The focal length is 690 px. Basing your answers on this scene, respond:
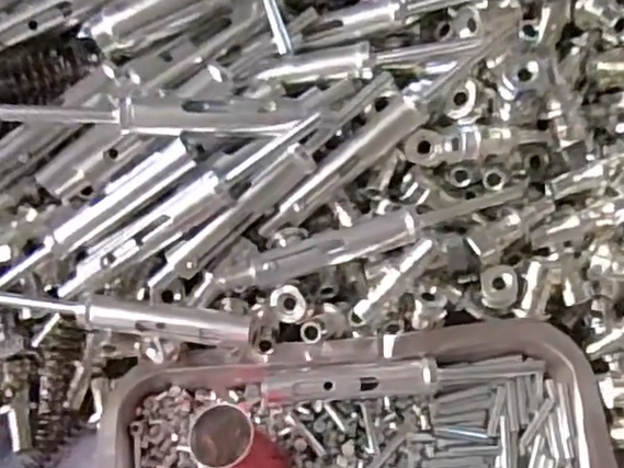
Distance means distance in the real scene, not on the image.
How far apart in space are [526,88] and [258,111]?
0.13 m

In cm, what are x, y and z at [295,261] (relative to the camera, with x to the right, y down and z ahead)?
(-0.8, 1.5, 34.7)

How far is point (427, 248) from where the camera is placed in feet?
1.10

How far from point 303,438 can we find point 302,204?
12.1 centimetres

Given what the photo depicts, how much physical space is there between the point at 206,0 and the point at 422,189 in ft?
0.47

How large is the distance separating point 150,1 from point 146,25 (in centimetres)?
1.1

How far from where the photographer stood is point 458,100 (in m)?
0.37

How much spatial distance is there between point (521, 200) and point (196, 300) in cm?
18.1

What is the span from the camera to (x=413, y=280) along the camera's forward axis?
1.116 feet

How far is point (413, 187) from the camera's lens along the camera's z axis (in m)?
0.36

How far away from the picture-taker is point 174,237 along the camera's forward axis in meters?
0.35

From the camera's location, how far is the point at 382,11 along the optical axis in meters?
0.37

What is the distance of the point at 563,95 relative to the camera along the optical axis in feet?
1.18

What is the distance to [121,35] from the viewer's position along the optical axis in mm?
364

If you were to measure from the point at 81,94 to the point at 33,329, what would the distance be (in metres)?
0.13

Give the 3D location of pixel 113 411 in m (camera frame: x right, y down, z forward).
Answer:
(-0.103, 0.093, 0.346)

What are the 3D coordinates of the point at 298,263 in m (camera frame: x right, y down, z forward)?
(-0.006, 0.017, 0.347)

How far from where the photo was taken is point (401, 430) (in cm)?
34.5
